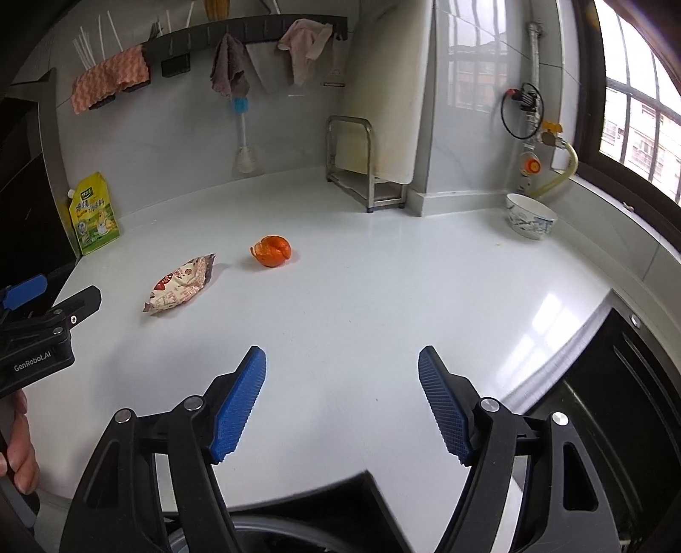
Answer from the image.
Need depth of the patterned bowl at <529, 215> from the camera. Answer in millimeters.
371 millimeters.

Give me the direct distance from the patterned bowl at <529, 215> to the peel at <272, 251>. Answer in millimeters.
439 millimeters.

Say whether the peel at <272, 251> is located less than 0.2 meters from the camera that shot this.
No.

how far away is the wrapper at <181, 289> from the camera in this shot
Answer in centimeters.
27.7 centimeters.

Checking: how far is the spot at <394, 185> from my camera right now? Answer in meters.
0.469 meters.

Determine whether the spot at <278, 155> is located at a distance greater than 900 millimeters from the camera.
No.

